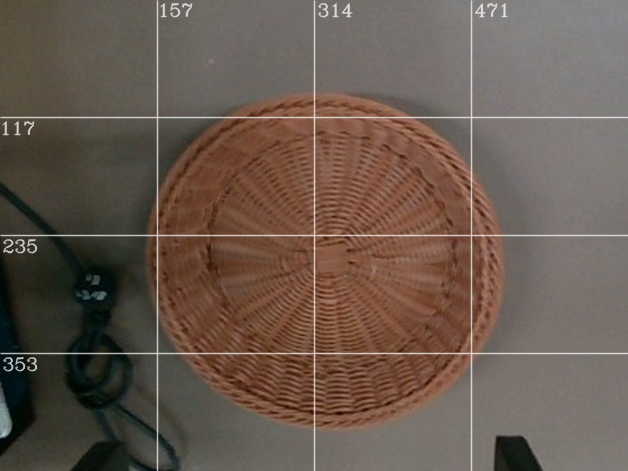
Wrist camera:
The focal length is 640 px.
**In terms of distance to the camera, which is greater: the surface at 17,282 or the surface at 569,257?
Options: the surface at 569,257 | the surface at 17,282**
the surface at 17,282

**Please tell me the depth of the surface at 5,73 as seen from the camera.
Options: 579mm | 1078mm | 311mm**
579mm

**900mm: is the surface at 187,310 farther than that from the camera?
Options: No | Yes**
No

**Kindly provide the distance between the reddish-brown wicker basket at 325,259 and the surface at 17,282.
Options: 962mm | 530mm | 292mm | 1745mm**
292mm

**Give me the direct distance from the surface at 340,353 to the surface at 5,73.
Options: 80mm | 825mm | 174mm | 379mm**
379mm

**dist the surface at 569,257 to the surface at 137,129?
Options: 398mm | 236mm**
398mm

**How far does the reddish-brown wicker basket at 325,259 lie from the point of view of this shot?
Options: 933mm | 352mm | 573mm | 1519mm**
573mm

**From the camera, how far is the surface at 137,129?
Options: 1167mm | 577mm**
577mm

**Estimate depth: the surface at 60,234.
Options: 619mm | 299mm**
619mm

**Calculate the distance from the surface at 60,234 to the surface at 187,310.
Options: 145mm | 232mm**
145mm

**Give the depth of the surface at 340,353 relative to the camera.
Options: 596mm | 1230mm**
596mm

